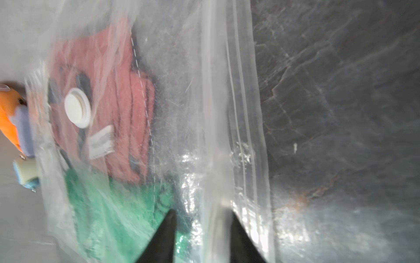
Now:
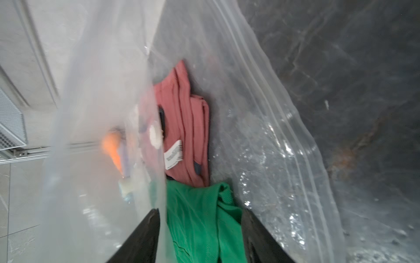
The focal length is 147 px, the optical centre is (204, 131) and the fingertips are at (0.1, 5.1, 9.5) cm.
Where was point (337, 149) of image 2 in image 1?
[293, 193]
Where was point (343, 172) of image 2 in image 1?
[293, 215]
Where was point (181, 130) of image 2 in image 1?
[115, 113]
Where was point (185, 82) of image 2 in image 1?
[126, 48]
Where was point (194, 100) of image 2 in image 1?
[135, 77]
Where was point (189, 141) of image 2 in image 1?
[126, 129]
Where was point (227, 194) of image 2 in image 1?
[167, 197]
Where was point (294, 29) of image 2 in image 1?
[283, 51]
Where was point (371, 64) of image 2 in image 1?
[345, 123]
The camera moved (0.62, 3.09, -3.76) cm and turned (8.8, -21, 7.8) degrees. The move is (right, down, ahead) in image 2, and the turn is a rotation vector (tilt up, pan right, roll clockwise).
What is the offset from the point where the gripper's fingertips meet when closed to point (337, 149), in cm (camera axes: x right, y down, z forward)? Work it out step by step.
Match in image 1: (293, 193)
Lens distortion: small
Without the rotation = (293, 193) rotated by (-8.8, 21, -7.8) degrees = (427, 232)
Parallax in x = 427 - 337 = 90 px
Pixels from centre = 427 - 204 = 223 px
Depth = (focal length · move right - pixels from centre · move ahead) / parallax = (147 · 0.62 - 223 · (-3.76)) / 90 = (91.14 - (-838.48)) / 90 = 929.62 / 90 = 10.3 cm
Right of the camera = (x - centre x) · depth / focal length = (337 - 204) · 10.3 / 147 = 9.3 cm
Down from the camera = (y - centre y) · depth / focal length = (149 - 131) · 10.3 / 147 = 1.3 cm
Offset = (right, down, depth) - fingertips = (9.3, 1.3, 10.3) - (0.1, 5.1, 9.5) = (9.2, -3.8, 0.8) cm
Between the fingers? no
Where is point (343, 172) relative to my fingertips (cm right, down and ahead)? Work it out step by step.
Match in image 1: (293, 215)
Lens distortion: small
Without the rotation = (293, 215) rotated by (-8.8, 21, -7.8) degrees = (440, 272)
Parallax in y = 272 - 172 = 100 px
Pixels from centre = 272 - 131 = 141 px
Depth = (focal length · move down - pixels from centre · move ahead) / parallax = (147 · 3.09 - 141 · (-3.76)) / 100 = (454.23 - (-530.16)) / 100 = 984.39 / 100 = 9.8 cm
Right of the camera ≈ 9.4 cm
Down from the camera ≈ 2.6 cm
Offset = (right, down, depth) - fingertips = (9.4, 2.6, 9.8) - (0.1, 5.1, 9.5) = (9.3, -2.5, 0.3) cm
Between the fingers? no
